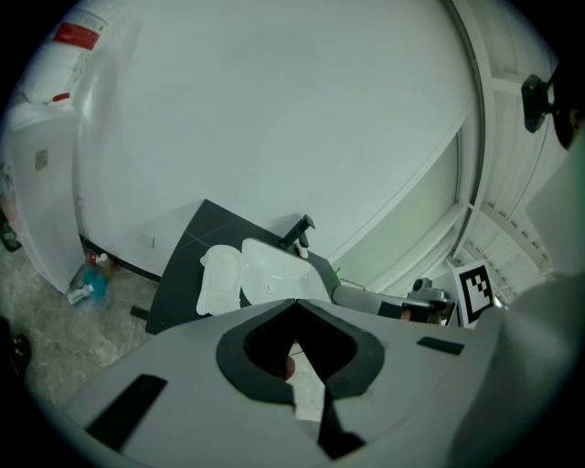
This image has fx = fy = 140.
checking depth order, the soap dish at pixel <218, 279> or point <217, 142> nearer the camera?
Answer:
the soap dish at pixel <218, 279>
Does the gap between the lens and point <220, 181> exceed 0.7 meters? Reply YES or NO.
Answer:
NO
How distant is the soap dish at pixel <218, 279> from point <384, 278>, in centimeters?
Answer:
about 245.2 centimeters
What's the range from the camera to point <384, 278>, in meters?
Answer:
about 1.960 meters
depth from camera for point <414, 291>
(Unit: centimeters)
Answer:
about 14.5 centimeters
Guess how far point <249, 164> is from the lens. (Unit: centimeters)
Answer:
about 44.7 centimeters
